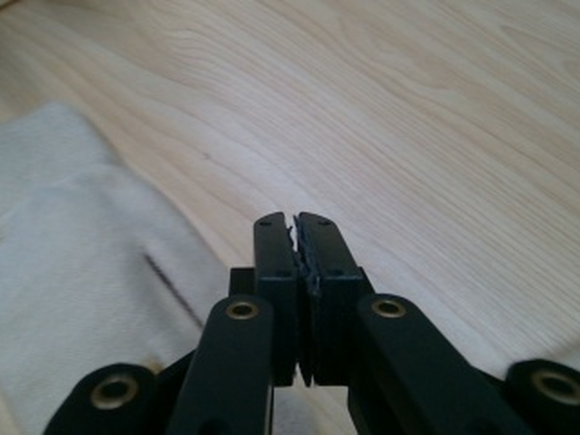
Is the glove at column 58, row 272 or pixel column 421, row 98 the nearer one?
Pretty sure it's the glove at column 58, row 272.

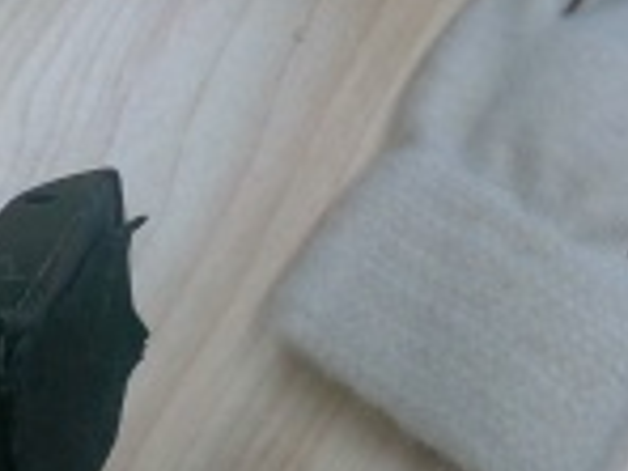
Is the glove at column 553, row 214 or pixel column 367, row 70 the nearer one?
Pretty sure it's the glove at column 553, row 214.

